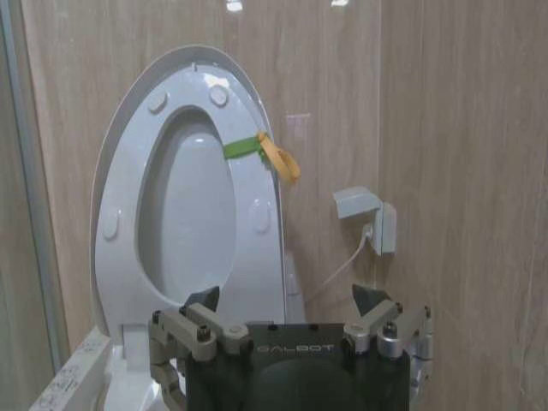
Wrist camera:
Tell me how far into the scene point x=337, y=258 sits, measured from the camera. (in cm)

About 88.1 centimeters.

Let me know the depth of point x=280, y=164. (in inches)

About 19.7 inches.

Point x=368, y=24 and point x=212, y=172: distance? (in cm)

About 56.9 centimeters.

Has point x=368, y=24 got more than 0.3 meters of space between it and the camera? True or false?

True.

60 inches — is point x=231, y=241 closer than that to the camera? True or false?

True.

